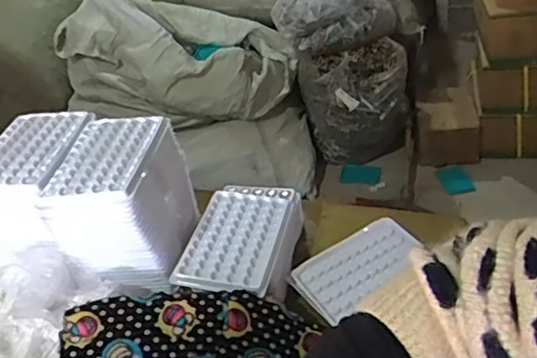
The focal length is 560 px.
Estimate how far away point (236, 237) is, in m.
0.56
